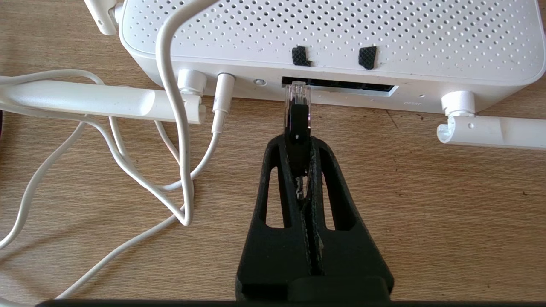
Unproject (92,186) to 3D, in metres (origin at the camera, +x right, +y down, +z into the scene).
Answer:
(-0.106, 0.017, 0.161)

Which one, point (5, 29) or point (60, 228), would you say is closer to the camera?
point (60, 228)

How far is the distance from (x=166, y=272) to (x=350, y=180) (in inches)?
4.50

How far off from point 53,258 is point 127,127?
0.08 meters

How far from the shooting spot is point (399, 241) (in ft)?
0.50

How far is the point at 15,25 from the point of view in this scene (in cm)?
19.0

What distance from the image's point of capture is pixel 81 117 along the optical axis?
6.25 inches

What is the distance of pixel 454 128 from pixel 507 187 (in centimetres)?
5.9

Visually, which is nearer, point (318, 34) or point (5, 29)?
point (318, 34)

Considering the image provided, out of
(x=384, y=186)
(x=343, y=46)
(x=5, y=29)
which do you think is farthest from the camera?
(x=5, y=29)

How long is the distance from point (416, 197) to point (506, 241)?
5.3 cm

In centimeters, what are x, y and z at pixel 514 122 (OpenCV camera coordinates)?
(12.5, -1.9, 14.2)

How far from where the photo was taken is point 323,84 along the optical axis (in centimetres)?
15.4

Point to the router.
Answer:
[332, 38]

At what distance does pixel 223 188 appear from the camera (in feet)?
0.53

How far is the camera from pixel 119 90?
5.70 inches

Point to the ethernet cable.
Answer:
(297,122)

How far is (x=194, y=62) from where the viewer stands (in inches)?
5.47

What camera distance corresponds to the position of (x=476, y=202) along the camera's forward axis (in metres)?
0.16
